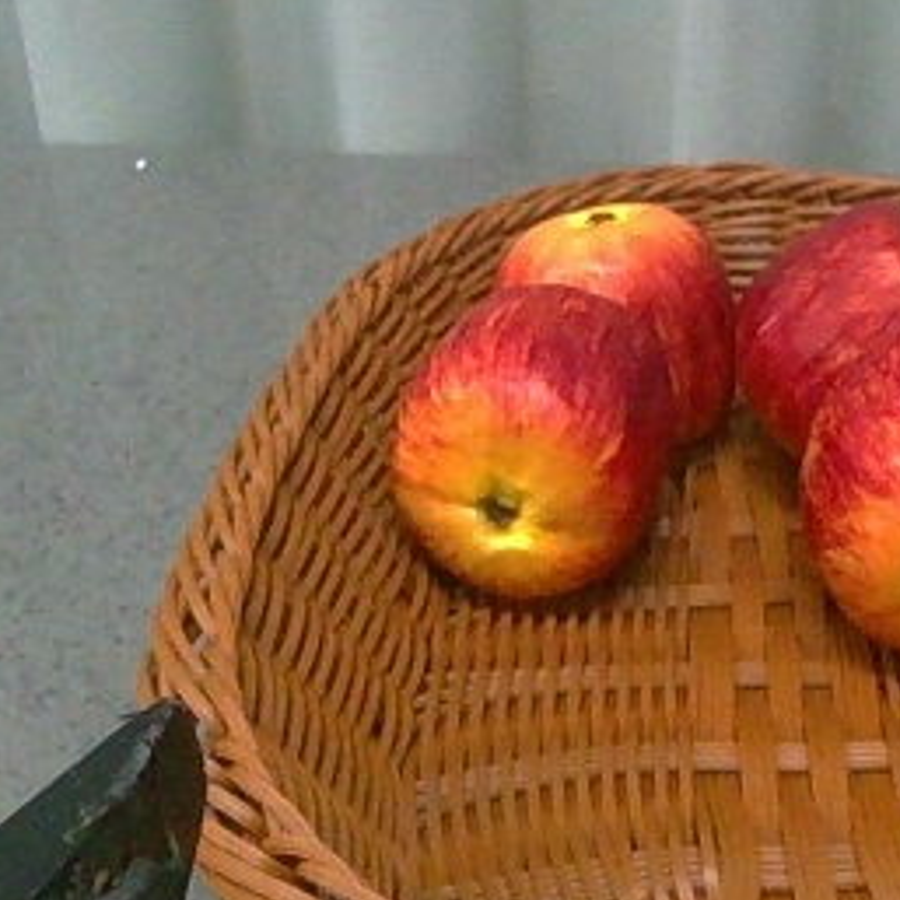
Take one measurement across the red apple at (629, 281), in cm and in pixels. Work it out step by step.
True size ≈ 6.3 cm
Edges: (557, 219), (734, 372)
Size in the image = √((734 - 557)² + (372 - 219)²) = 234 px
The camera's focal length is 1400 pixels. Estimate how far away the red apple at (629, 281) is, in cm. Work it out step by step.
Depth = focal length × true size / size in the image = 1400 × 6.3 / 234 = 37.7 cm
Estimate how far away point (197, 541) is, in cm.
26.5
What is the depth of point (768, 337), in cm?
35.4
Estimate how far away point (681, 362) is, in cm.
35.7
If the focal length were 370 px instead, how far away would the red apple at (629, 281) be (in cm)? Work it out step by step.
Depth = focal length × true size / size in the image = 370 × 6.3 / 234 = 10.0 cm
